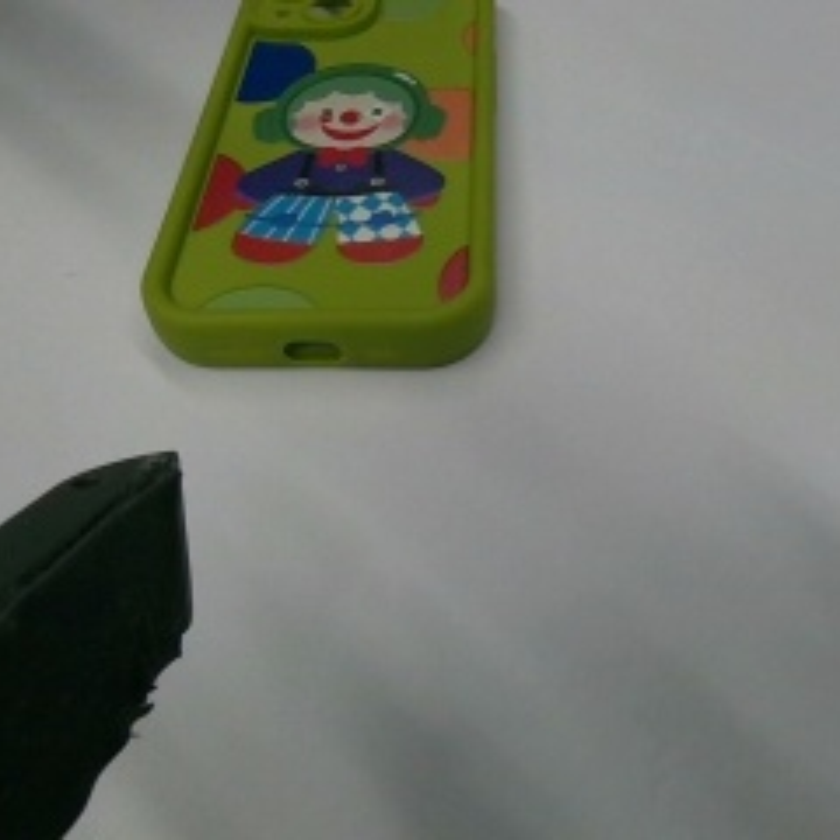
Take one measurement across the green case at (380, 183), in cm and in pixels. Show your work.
Actual size: about 7.4 cm
Edges: (180, 183), (491, 183)
Apparent size = 491 - 180 = 311 px
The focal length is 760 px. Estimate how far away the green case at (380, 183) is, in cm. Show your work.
Depth = focal length * actual size / apparent size = 760 * 7.4 / 311 = 18.1 cm
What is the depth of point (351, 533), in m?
0.14
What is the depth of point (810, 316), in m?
0.17
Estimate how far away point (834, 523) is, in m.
0.14
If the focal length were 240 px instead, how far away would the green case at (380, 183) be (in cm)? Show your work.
Depth = focal length * actual size / apparent size = 240 * 7.4 / 311 = 5.7 cm
